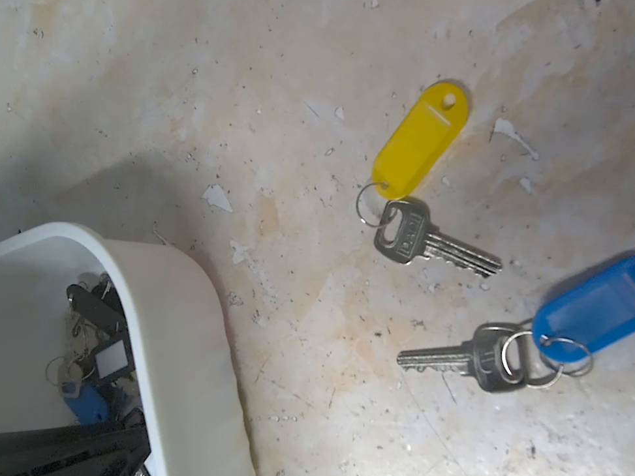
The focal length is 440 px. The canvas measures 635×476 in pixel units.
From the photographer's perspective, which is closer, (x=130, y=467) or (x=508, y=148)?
(x=508, y=148)

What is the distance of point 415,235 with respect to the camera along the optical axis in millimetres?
182

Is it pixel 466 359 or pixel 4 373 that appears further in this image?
pixel 4 373

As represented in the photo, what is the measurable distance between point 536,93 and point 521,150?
0.019 m

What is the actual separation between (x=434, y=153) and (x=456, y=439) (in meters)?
0.109

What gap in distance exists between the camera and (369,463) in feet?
0.626

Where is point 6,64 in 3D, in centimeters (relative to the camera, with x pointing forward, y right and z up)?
(31.1, -21.0, 10.7)

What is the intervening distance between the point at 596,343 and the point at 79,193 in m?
0.284

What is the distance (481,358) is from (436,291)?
0.099ft

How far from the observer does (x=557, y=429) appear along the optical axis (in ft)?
0.518

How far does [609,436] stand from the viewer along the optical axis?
15.1 centimetres

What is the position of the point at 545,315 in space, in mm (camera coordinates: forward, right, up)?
(154, 81, -26)

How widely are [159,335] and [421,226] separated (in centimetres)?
11.3

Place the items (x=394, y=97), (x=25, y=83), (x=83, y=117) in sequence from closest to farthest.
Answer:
(x=394, y=97) → (x=83, y=117) → (x=25, y=83)

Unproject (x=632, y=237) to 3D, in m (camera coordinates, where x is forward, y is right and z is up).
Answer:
(0.150, 0.108, 0.000)

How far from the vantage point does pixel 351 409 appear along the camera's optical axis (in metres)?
0.195

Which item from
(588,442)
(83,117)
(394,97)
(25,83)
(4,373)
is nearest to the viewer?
(588,442)

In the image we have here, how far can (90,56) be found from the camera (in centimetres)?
27.3

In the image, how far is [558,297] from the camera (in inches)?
6.28

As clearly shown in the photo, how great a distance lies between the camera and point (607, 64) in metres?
0.155

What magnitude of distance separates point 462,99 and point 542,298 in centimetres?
7.7

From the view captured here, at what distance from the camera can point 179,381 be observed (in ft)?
0.576

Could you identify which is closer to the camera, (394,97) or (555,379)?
(555,379)
